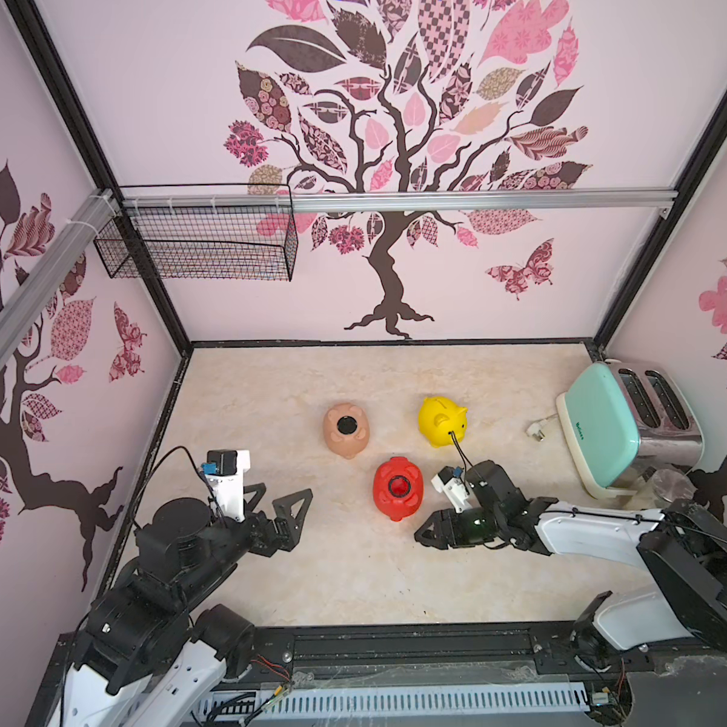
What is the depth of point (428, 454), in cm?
101.6
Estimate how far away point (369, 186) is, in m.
0.95
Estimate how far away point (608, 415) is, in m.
0.88
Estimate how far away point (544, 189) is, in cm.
96.1
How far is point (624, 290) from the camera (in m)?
1.13
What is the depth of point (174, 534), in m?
0.45
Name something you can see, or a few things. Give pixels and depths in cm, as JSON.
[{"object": "mint green toaster", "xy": [624, 423], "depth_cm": 85.1}, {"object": "black wire basket", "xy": [152, 245], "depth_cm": 122.7}]
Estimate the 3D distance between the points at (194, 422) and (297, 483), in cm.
31.8
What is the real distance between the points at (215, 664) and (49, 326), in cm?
61.5
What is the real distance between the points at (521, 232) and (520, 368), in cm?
35.4
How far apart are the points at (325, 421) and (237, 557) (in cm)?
45.5
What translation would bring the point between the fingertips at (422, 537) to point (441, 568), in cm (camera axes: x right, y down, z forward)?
3.7, 6.2, 0.2
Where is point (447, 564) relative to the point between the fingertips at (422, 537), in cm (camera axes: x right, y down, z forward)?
4.9, 5.6, 0.5
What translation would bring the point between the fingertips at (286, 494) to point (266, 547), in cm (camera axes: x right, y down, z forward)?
-0.6, 4.3, -9.9
